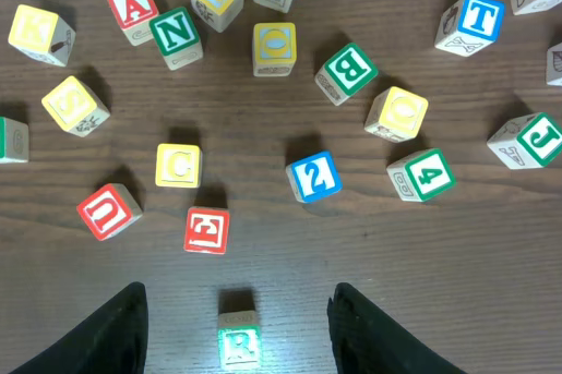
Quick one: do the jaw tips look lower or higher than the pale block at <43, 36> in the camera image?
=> Lower.
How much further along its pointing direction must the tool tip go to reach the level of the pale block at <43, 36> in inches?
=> ~7.8 inches.
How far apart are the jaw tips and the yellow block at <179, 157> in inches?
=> ~6.5 inches.
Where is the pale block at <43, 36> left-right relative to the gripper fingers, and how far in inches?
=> Left by 5.4 inches.
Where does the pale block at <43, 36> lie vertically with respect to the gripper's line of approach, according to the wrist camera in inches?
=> Up by 2.1 inches.
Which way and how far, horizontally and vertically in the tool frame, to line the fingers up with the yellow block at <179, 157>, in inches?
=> Left by 1.5 inches, down by 1.0 inches.
